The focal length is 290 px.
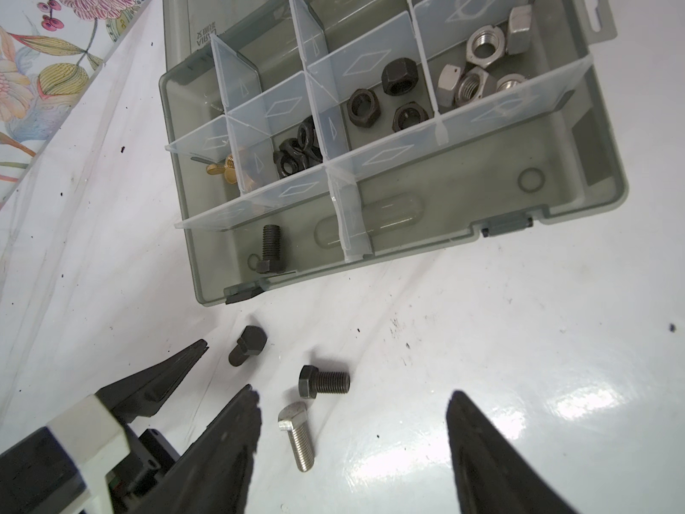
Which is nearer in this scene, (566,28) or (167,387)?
(566,28)

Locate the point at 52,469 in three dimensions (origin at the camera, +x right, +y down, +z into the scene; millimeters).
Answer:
(-130, 89, 137)

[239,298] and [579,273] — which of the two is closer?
[579,273]

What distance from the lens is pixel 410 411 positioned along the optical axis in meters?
0.23

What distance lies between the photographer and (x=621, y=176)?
0.447 feet

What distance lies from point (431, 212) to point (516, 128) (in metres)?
0.08

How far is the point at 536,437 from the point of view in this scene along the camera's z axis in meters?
0.20

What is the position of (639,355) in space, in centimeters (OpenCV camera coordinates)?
(18.3, 5.6, 17.2)

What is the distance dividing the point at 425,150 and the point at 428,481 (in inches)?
9.25

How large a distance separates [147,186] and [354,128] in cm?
27.1

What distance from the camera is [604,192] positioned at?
14.9 cm

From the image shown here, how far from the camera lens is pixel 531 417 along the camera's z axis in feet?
0.65

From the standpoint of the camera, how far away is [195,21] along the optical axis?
31.1 cm

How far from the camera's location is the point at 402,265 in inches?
9.03

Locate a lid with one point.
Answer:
(243, 18)

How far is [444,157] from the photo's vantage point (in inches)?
8.33

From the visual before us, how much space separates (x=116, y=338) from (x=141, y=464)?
0.803 ft

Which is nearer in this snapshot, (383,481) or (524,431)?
(524,431)
